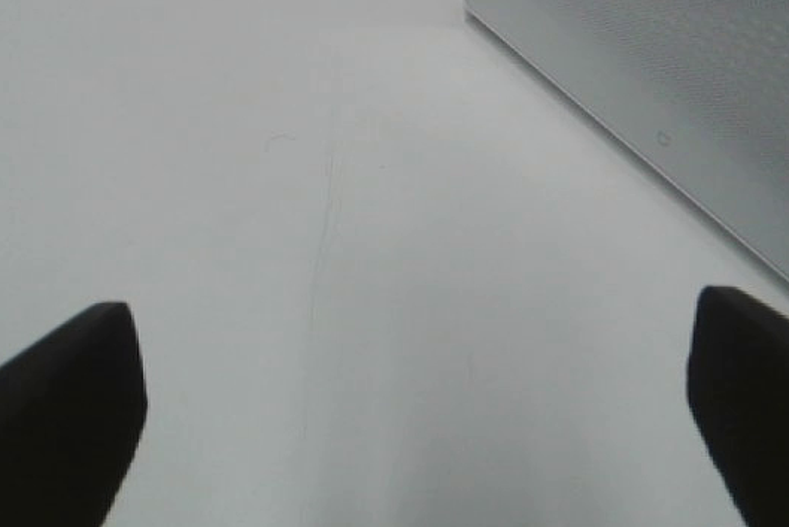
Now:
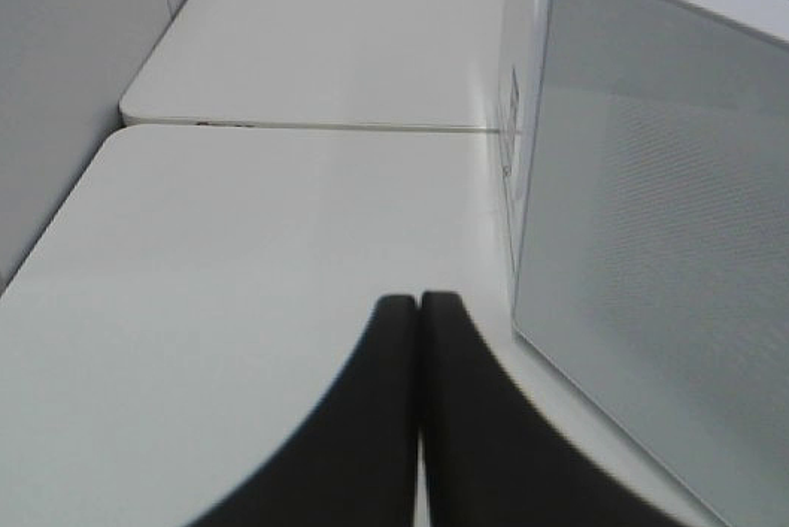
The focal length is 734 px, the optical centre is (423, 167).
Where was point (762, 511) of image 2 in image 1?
[648, 124]
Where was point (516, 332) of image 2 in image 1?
[468, 12]
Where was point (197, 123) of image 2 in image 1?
out of view
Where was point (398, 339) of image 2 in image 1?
on the gripper
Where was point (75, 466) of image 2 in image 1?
[95, 104]
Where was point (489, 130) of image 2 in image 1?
out of view
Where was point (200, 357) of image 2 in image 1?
[192, 28]
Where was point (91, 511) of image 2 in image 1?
[115, 133]
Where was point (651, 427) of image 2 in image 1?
[571, 75]
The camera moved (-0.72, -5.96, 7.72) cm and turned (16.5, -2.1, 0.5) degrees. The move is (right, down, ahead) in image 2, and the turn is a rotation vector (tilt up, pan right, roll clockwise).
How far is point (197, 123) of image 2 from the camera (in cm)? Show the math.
Match in image 1: out of view, so can't triangulate
Estimated depth ~ 66.4 cm
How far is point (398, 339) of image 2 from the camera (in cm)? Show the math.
Match in image 1: it moves with the camera, so can't triangulate
Estimated depth ~ 10.0 cm
